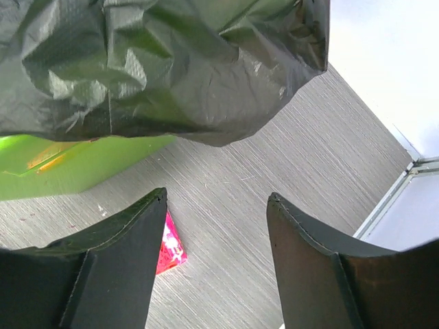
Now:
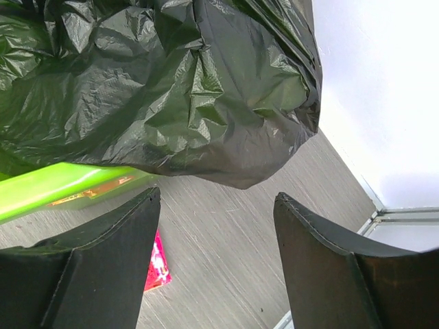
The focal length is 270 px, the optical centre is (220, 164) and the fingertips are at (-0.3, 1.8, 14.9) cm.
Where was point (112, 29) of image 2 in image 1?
out of view
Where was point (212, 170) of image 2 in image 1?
[160, 130]
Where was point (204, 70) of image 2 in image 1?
out of view
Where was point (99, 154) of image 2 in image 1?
out of view
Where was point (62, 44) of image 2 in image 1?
out of view
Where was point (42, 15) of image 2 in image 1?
out of view
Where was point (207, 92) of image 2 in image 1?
[130, 2]
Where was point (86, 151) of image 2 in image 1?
out of view
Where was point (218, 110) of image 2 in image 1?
[153, 31]
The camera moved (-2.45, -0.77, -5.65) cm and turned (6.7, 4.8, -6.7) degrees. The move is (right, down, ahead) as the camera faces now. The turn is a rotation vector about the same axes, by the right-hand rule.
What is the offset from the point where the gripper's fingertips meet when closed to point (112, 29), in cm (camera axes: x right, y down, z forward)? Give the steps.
Same point in image 1: out of view, so can't triangulate
Depth ≈ 19.1 cm
Right of the camera ≈ -7.7 cm
Down from the camera ≈ -9.7 cm
Offset = (right, down, depth) − fingertips = (-7.7, -9.7, 19.1) − (-0.3, 1.8, 14.9) = (-7.4, -11.5, 4.2) cm
Is that point where the fingertips would close? no
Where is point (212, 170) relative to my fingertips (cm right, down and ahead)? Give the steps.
Same point in image 1: (160, 130)
Lens distortion: small
Without the rotation = (160, 130) rotated by (-6.7, -4.8, 6.7) degrees = (139, 153)
Shift in x = 139 − 212 = -73 px
Pixels from centre = 139 − 220 = -81 px
Depth = (focal length × move right − pixels from centre × move ahead) ÷ shift = (270 × (-2.45) − (-81) × (-5.65)) ÷ (-73) = (-661.5 − 457.65) ÷ (-73) = -1119.15 ÷ (-73) = 15.3 cm
Right of the camera = (x − centre x) × depth ÷ focal length = (212 − 220) × 15.3 ÷ 270 = -0.5 cm
Down from the camera = (y − centre y) × depth ÷ focal length = (170 − 164) × 15.3 ÷ 270 = 0.3 cm
Offset = (right, down, depth) − fingertips = (-0.5, 0.3, 15.3) − (-0.3, 1.8, 14.9) = (-0.2, -1.5, 0.4) cm
Is that point where the fingertips would close? maybe
